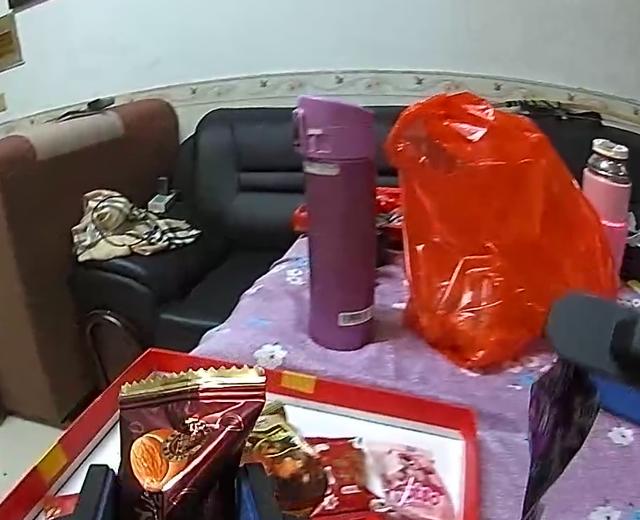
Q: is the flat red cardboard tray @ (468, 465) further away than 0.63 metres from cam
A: Nope
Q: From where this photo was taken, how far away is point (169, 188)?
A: 1.76 metres
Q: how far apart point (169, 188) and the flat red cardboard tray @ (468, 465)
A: 1.65 metres
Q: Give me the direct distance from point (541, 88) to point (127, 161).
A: 1.53 metres
